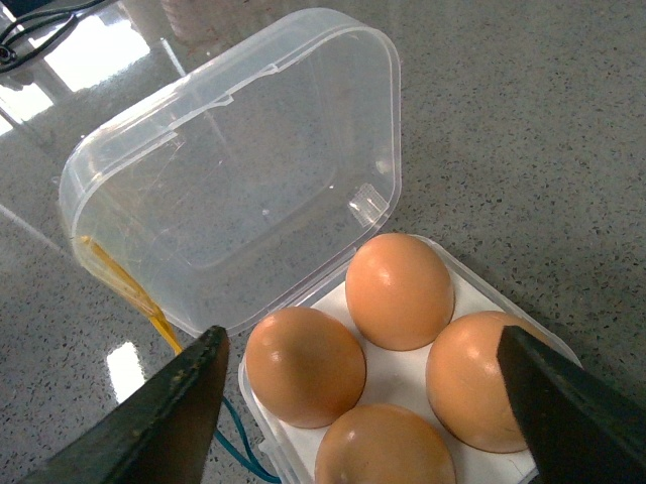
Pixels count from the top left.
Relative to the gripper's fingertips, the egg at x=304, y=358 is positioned 1.4 cm left, 2.5 cm down and 1.7 cm forward.
